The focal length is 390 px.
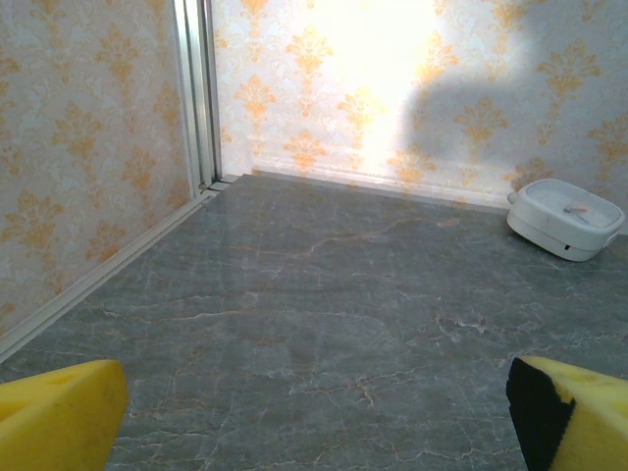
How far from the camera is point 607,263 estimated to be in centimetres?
37.5

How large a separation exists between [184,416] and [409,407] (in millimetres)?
130

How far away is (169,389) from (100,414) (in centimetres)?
15.9

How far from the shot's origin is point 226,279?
1.079 feet

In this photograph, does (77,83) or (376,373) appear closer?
(376,373)

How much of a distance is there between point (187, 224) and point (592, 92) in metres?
0.450

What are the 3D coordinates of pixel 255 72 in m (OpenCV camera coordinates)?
(-0.069, -0.213, 0.499)

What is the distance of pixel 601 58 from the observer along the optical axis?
0.389 meters

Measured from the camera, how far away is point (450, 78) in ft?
1.431

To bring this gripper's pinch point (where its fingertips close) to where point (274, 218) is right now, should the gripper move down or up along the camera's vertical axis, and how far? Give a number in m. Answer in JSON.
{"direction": "up", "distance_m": 0.055}

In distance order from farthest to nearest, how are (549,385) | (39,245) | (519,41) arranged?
(519,41), (39,245), (549,385)

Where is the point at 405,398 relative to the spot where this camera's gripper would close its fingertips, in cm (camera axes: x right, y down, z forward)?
(5.7, 6.4, 13.9)

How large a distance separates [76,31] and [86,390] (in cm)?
37.3

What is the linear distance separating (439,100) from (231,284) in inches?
12.67

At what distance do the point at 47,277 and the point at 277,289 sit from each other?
0.733 feet

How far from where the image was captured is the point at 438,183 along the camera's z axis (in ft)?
1.631

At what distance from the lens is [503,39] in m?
0.404

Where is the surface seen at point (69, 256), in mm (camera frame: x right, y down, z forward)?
(-238, 20, 379)

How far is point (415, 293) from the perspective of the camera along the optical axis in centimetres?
32.1

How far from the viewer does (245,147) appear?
1.820 feet

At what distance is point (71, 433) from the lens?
7.7 centimetres

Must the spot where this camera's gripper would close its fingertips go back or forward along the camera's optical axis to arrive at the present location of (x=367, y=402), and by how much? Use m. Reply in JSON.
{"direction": "forward", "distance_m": 0.136}

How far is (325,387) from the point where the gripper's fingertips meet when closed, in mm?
156

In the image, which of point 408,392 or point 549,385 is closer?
point 549,385

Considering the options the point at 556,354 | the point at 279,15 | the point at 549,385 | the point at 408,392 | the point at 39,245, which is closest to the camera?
the point at 549,385

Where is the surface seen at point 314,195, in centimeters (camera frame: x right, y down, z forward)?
(0.7, -5.1, 48.6)

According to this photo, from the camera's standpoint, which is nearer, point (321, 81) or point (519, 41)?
point (519, 41)
